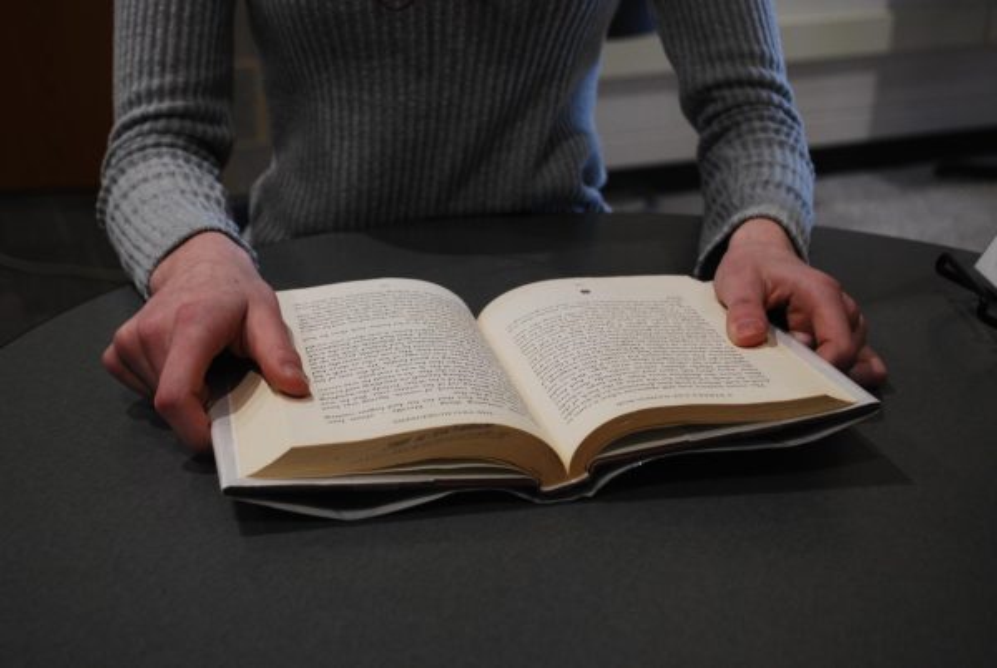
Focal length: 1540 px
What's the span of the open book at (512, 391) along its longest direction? 290 mm
